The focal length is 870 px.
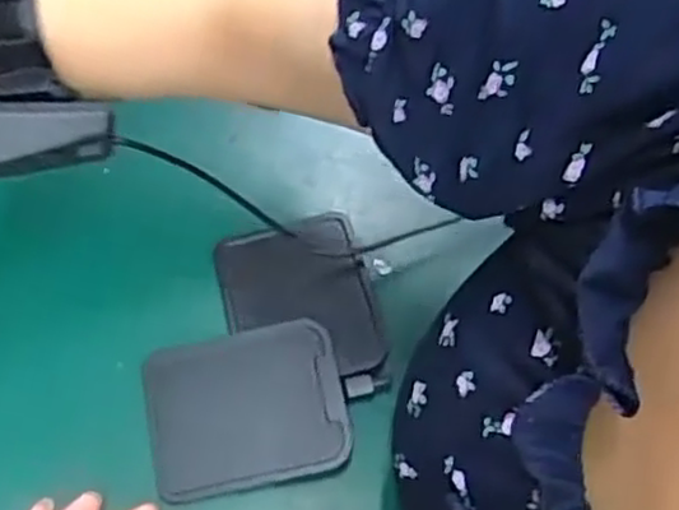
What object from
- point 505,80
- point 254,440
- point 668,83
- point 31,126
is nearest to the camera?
point 668,83

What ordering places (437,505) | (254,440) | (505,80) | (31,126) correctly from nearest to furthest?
(505,80)
(437,505)
(31,126)
(254,440)

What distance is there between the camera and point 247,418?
44.1 centimetres

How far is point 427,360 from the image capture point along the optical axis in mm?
324

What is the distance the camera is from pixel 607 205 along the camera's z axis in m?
0.246

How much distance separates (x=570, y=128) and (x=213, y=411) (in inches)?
10.17

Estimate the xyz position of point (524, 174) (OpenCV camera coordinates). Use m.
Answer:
(0.057, -0.025, 0.271)

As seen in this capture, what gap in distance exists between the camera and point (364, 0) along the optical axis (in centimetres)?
32.2

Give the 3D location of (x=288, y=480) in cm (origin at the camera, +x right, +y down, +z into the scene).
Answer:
(-2.6, 11.2, 42.8)

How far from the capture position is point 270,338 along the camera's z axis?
1.489 ft

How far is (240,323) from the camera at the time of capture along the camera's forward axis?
0.458 meters

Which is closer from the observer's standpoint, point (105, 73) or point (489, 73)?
point (489, 73)

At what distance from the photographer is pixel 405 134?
1.039 ft

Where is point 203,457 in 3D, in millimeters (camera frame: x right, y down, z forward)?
(-69, 102, 433)

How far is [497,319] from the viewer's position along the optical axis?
0.997 ft

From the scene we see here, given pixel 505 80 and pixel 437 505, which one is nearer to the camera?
pixel 505 80

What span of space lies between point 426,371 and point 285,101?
0.520ft

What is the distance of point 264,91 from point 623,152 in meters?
0.213

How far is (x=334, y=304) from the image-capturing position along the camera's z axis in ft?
1.521

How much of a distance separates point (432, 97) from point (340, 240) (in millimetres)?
192

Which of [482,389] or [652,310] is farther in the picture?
[482,389]

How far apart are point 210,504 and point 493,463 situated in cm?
18.8

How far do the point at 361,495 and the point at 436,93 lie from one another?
8.35 inches
